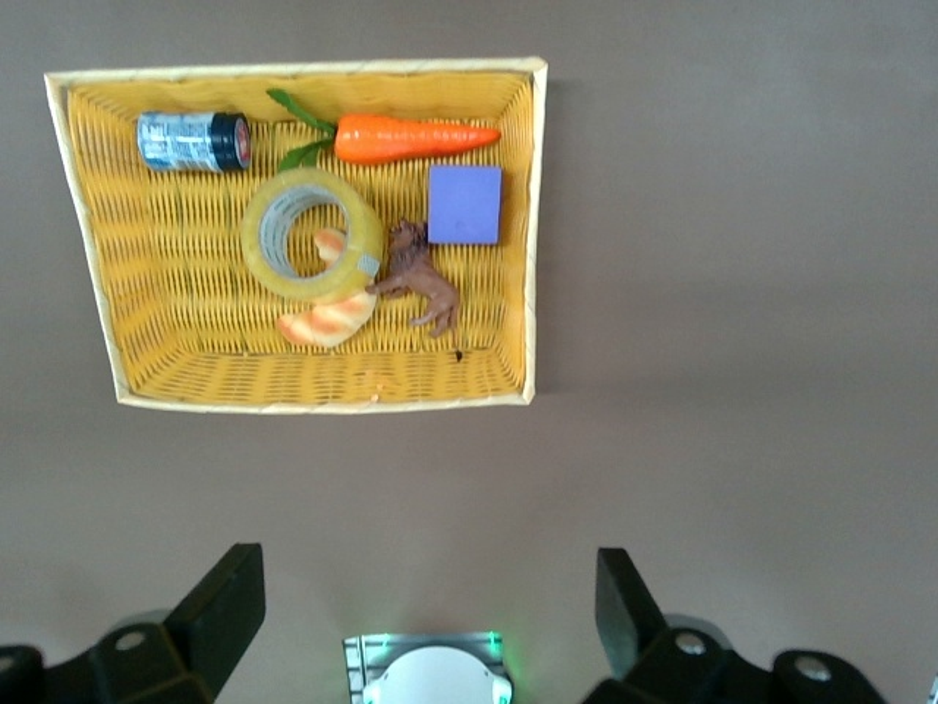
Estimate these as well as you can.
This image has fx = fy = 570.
Question: If a divider were set up midway between the purple block at (463,191) and the tape, which compartment would the tape end up in, from the camera's view: left or right?
Answer: left

Question: Relative to the carrot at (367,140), which way, right or left in the camera view, is the gripper's sideways misalignment?
Answer: right

Question: If the camera swivels sideways, in which direction, left or right, is the tape lost before it is ever centred?
Answer: right

